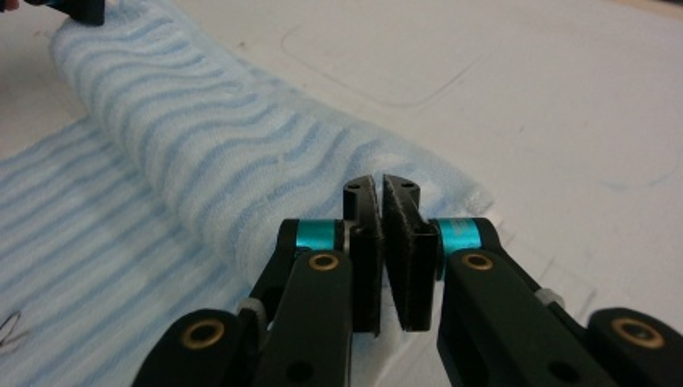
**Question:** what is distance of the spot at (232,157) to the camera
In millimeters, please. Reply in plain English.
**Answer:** The spot at (232,157) is at a depth of 163 millimeters.

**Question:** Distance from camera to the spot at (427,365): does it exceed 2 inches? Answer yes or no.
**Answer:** Yes.

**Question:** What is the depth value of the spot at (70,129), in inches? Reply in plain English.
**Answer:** The range from the camera to the spot at (70,129) is 9.3 inches.

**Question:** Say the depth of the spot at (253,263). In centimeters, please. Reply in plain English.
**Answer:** Looking through the camera, the spot at (253,263) is about 15.1 centimeters away.

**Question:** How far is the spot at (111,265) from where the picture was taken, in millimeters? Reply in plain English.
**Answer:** Along the camera's viewing axis, the spot at (111,265) is 172 millimeters out.

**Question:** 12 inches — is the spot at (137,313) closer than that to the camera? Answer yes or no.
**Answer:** Yes.

